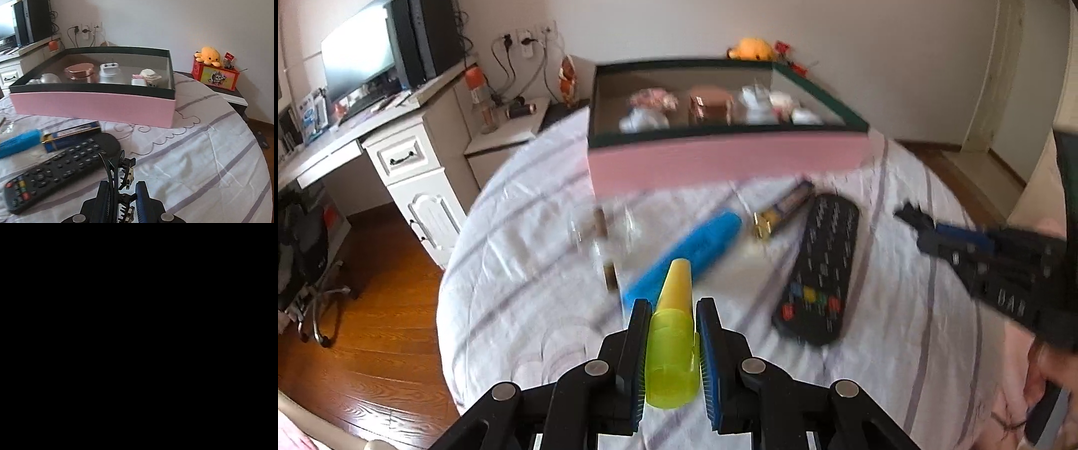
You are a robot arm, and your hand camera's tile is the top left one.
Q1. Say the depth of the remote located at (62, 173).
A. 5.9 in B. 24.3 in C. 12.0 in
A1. A

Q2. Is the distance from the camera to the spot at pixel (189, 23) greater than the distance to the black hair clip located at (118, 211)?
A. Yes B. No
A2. A

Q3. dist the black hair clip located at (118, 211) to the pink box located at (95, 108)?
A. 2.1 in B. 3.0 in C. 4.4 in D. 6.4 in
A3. D

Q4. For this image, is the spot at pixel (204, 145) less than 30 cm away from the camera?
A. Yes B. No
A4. A

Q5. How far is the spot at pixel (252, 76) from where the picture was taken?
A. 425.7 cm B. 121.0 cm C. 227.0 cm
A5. B

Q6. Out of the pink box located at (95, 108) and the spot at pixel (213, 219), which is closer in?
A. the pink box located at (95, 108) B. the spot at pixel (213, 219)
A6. B

